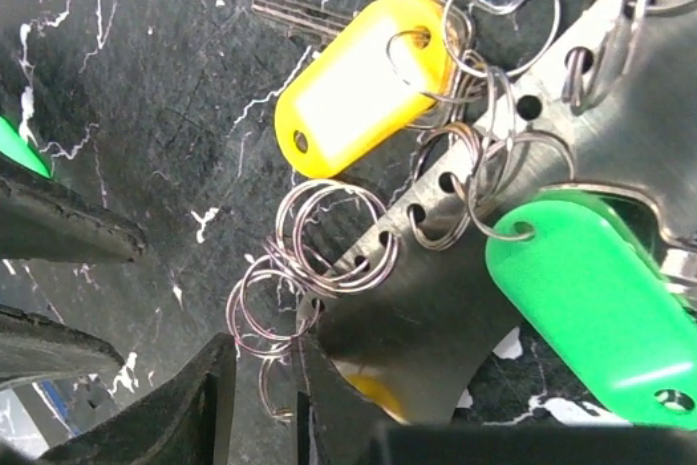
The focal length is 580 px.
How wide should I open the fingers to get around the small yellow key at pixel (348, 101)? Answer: ~2.3 cm
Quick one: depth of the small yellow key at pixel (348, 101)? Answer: ~11.7 cm
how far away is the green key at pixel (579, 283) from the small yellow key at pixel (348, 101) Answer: ~5.6 cm
